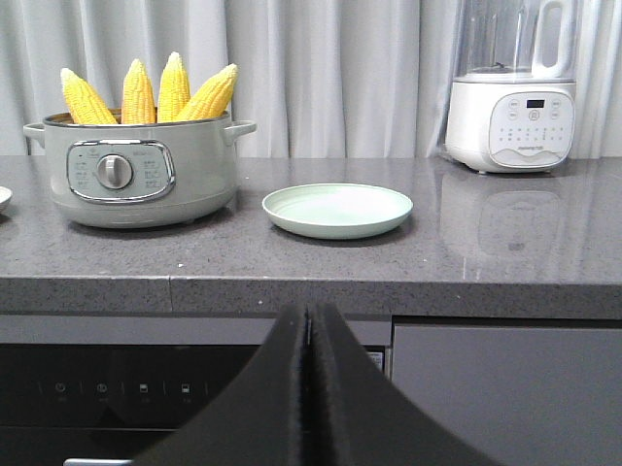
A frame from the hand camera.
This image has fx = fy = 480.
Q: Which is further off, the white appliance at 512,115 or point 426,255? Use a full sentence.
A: Between point 426,255 and the white appliance at 512,115, the one that lies farther from the camera is the white appliance at 512,115.
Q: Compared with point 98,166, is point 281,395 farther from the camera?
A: No
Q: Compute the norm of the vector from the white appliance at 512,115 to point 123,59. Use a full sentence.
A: The 3D distance between the white appliance at 512,115 and point 123,59 comes to 31.4 inches.
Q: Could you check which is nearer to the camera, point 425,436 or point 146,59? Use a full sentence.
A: Point 425,436 and point 146,59 differ in depth, and the closer of them is point 425,436.
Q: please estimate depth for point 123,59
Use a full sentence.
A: As far as I can tell, point 123,59 is 41.2 inches from the camera.
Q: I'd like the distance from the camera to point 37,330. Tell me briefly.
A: Looking through the camera, point 37,330 is about 20.6 inches away.
